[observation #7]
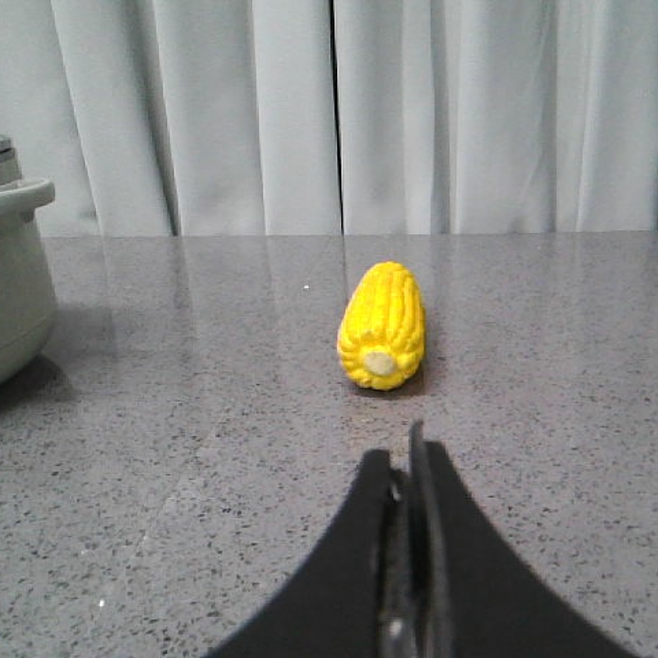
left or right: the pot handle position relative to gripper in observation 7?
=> left
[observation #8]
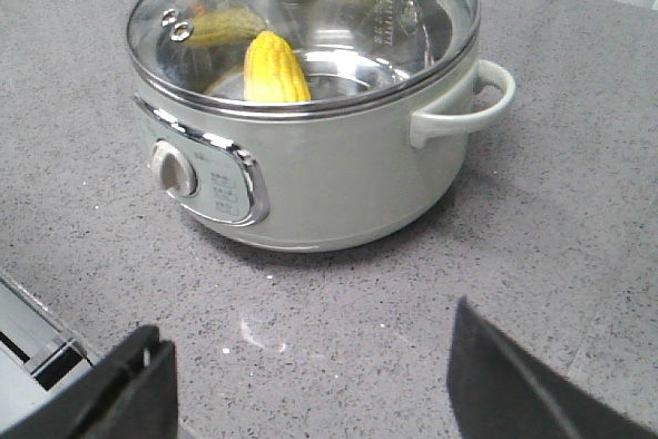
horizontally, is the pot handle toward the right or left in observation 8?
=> right
